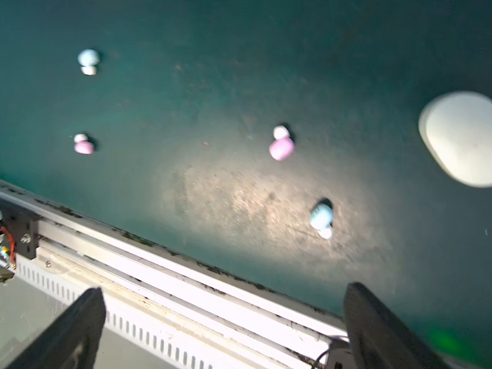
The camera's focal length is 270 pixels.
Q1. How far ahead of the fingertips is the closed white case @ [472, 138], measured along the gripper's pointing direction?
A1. 0.10 metres

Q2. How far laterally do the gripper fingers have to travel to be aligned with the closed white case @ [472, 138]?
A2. right by 0.16 metres

